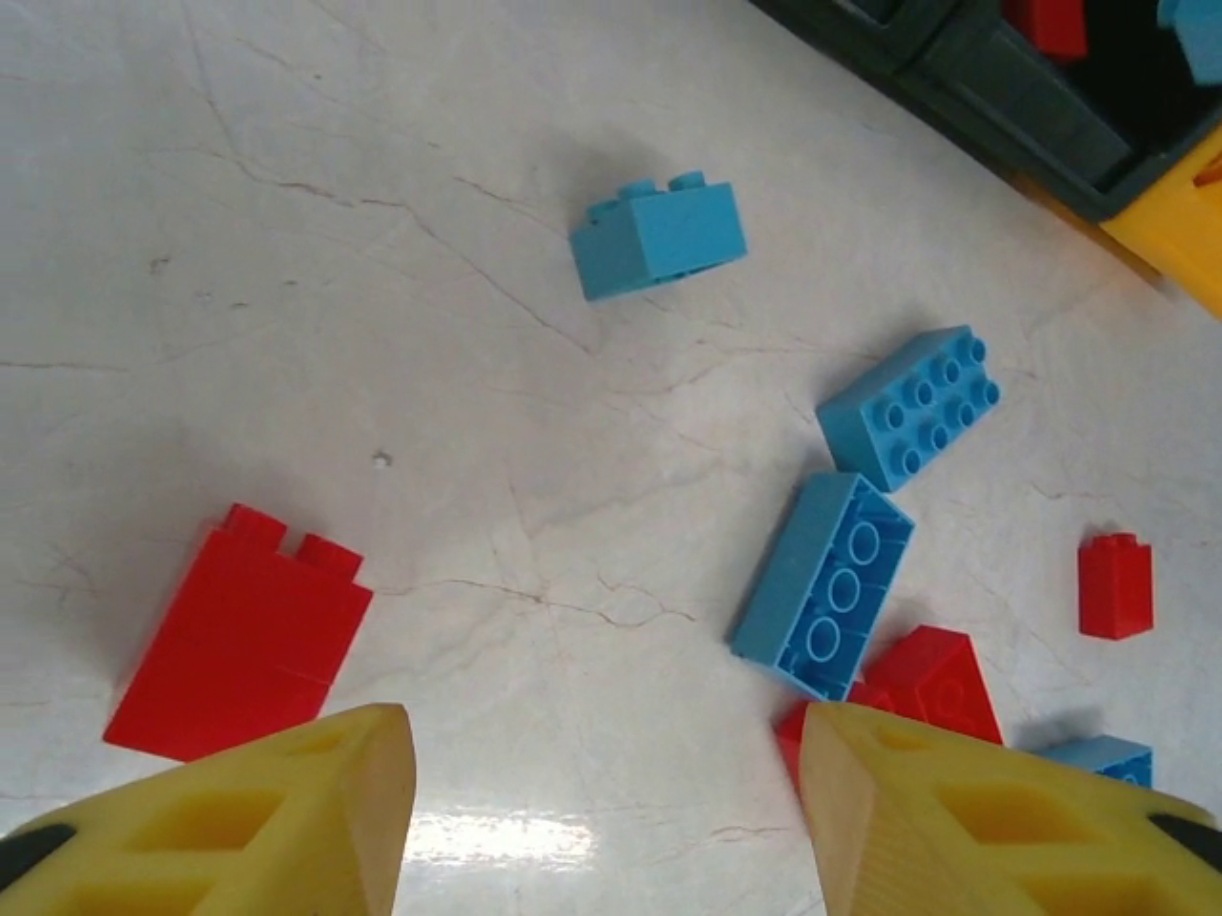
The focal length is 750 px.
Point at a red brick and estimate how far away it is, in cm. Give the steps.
Location: (239, 632)
Edges: (165, 614), (327, 696)
Size in pixels = sqrt((327 - 165)^2 + (696 - 614)^2) = 182 px
Real size ≈ 3.2 cm
Depth = focal length * real size / size in pixels = 750 * 3.2 / 182 = 13.2 cm
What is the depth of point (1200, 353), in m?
0.386
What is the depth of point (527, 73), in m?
0.195
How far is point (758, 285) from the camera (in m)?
0.234
